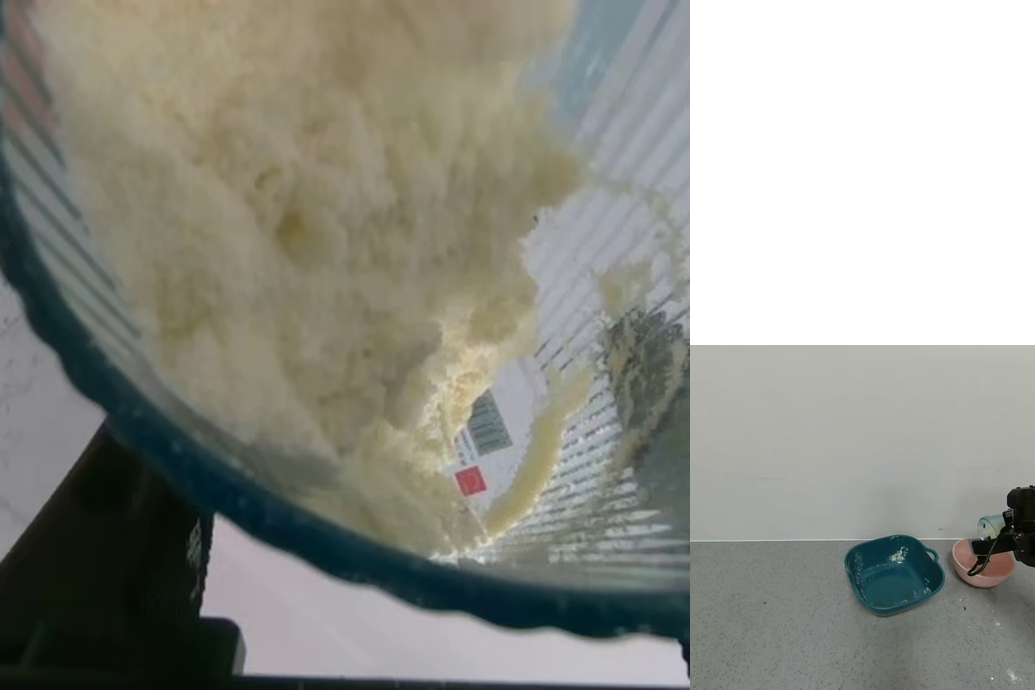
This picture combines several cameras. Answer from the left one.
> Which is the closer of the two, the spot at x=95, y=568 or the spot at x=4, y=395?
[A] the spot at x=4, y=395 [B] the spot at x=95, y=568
[B]
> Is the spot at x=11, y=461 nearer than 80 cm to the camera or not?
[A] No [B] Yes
[B]
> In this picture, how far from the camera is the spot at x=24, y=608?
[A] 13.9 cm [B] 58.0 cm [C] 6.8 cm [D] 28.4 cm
[C]
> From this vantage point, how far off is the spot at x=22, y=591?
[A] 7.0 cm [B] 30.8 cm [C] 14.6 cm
[A]
